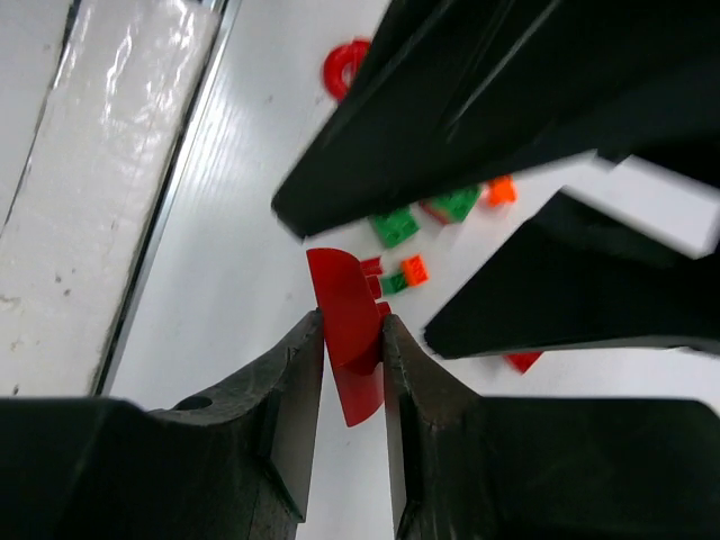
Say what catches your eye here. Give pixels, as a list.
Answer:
- red ring (341,69)

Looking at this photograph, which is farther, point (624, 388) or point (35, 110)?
point (624, 388)

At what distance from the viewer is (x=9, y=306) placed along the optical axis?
1.048 ft

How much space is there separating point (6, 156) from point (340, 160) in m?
0.36

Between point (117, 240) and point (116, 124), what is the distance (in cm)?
8.8

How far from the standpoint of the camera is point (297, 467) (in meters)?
0.10

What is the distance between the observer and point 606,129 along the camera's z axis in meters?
0.06

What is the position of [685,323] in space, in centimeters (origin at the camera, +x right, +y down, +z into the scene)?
(9.4, 1.7, 13.0)

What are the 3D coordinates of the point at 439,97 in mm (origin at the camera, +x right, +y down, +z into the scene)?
(12, -29, 76)

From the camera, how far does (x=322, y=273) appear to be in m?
0.16

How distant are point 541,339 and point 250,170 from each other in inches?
11.10

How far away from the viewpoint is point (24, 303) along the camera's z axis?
321 millimetres

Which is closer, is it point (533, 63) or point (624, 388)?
point (533, 63)

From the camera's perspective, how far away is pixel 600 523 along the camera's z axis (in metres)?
0.03

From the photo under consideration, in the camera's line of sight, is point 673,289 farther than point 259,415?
Yes

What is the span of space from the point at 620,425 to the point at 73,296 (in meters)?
0.38

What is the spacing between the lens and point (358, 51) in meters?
0.35

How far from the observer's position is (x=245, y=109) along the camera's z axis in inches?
14.03
